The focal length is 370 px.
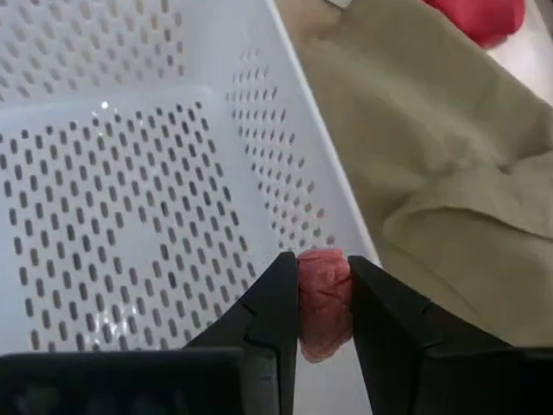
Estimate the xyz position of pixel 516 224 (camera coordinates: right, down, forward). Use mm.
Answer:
(130, 9, 196)

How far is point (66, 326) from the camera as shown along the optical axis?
0.17 m

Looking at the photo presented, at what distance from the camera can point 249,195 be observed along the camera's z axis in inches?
8.11

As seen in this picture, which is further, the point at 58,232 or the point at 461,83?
the point at 461,83

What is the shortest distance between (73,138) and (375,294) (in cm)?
18.0

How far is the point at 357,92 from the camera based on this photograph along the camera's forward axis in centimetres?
21.1

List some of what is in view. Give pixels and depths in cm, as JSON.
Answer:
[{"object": "pink-red berry", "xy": [323, 293], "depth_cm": 9.4}]

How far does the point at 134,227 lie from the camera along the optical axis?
0.19 m

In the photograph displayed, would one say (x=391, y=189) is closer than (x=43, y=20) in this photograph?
No

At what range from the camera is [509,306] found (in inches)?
7.99

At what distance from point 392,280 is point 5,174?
18.8cm

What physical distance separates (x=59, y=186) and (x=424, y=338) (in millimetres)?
186

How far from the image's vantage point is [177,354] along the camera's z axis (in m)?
0.04

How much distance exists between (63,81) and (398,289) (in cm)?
18.9

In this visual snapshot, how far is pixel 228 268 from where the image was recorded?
0.19 m

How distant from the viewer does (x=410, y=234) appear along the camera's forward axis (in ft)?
0.68

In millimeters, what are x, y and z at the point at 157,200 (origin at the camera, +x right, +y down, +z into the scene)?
(-61, -4, 196)

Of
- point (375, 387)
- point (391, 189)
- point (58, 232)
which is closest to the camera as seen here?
point (375, 387)
